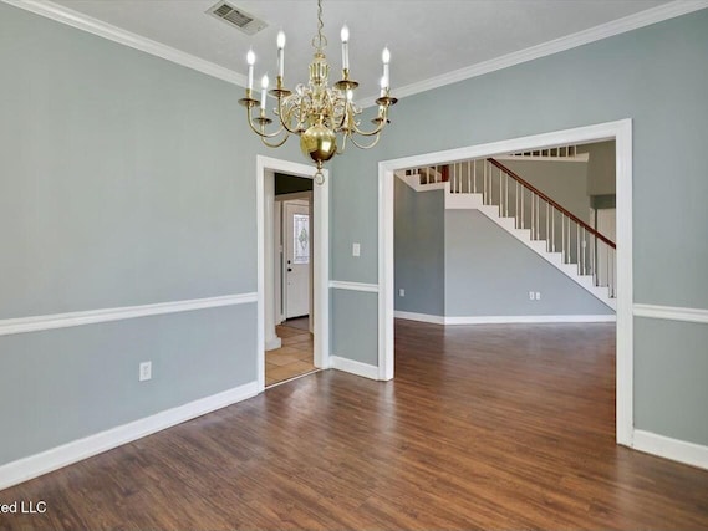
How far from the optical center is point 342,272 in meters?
4.29

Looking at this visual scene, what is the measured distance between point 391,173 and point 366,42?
1.33 metres

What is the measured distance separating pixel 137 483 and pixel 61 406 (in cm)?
68

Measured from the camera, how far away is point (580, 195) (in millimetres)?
8335

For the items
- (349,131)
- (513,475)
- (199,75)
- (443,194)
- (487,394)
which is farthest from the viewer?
(443,194)

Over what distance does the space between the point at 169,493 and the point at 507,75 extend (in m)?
3.61

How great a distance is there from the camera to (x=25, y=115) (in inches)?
87.8

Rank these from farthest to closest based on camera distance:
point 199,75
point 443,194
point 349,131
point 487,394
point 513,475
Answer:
point 443,194
point 487,394
point 199,75
point 513,475
point 349,131

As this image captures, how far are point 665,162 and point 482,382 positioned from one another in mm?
2365

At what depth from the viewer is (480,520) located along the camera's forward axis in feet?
6.43

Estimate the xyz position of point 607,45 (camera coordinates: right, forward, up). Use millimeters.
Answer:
(1679, 2762, 1461)

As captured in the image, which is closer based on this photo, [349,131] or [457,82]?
[349,131]

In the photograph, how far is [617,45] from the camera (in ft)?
8.95

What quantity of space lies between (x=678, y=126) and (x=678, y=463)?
6.66 ft

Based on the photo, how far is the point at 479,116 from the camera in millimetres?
3326

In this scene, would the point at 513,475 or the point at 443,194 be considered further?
the point at 443,194

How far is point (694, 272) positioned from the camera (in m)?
2.50

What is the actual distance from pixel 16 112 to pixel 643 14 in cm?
377

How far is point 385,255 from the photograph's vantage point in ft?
13.0

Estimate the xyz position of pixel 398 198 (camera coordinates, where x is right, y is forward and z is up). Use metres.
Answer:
(0.82, 7.54, 1.24)

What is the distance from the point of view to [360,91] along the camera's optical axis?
3.84 m

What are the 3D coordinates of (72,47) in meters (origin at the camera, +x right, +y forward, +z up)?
(-1.73, 2.42, 1.34)
